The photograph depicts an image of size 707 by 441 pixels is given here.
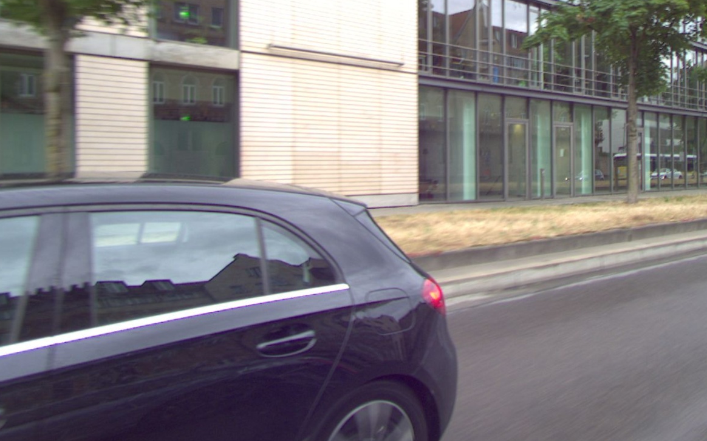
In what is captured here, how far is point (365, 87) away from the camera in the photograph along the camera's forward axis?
687 inches

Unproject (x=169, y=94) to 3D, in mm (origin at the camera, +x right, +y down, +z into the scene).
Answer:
(-4774, -3170, 15944)

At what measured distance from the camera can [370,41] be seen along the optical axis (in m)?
17.4

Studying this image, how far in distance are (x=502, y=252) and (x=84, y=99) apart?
9.86 meters

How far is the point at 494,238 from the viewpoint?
7.78m

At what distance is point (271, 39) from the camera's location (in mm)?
15590

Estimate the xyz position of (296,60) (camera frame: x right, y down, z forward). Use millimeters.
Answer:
(-1534, -4146, 16052)

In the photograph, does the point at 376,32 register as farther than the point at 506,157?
No

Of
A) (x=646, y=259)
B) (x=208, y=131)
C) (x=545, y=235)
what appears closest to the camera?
(x=545, y=235)

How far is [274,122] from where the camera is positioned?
15.8m

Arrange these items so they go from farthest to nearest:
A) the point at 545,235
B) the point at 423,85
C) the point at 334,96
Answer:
the point at 423,85 → the point at 334,96 → the point at 545,235

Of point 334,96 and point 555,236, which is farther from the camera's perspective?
point 334,96

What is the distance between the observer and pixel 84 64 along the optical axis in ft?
43.1

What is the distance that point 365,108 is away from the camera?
17.5m

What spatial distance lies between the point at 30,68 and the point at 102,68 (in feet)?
6.46

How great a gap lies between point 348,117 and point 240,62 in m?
3.50

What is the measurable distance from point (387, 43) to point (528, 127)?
7554 mm

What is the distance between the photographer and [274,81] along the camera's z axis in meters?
15.7

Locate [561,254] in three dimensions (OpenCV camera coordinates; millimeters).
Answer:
(2774, 442, 7917)

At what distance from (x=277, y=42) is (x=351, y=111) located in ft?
9.51

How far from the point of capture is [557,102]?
24.1 meters

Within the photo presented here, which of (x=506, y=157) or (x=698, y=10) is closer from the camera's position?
(x=698, y=10)

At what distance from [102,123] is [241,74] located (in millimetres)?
3461
